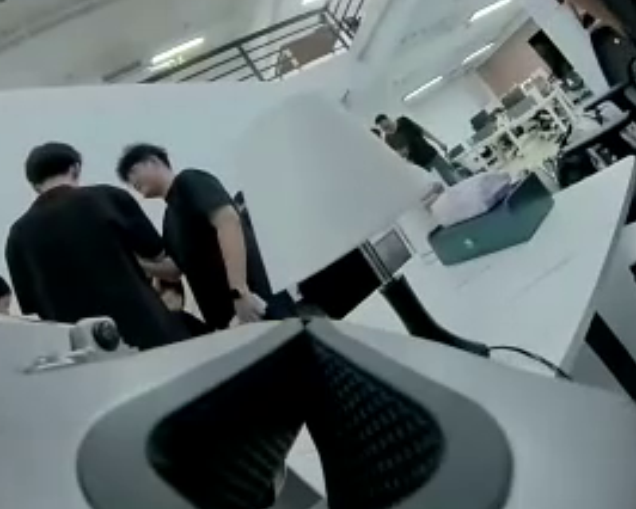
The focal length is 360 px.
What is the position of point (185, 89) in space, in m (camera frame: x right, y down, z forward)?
(-1.003, -1.180, 2.393)

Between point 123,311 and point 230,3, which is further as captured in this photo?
point 230,3

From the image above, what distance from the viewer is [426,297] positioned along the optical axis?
70.5 cm

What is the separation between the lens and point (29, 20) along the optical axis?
3.821m

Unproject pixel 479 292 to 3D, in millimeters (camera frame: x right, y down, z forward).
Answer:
(246, 67, 549)

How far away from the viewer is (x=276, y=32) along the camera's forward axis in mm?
4394

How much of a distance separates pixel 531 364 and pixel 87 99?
9.564ft

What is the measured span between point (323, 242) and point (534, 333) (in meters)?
0.243

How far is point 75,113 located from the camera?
7.152 feet

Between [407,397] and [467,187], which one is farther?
[467,187]

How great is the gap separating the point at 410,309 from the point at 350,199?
0.551 feet

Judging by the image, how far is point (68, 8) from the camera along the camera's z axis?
13.201 feet

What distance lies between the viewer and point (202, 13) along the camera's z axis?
221.83 inches

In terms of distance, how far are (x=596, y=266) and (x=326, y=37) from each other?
533.6 cm

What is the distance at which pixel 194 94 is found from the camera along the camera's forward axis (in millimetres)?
2414

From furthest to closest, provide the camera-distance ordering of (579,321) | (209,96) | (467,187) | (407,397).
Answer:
1. (209,96)
2. (467,187)
3. (579,321)
4. (407,397)

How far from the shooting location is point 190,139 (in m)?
2.373

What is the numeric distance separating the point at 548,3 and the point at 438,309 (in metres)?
2.824

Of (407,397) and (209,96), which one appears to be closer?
(407,397)

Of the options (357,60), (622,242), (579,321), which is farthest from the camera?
(357,60)

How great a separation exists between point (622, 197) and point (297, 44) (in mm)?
5011

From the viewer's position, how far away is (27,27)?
153.59 inches

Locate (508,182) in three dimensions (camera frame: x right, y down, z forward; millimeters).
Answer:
(371, -123, 651)
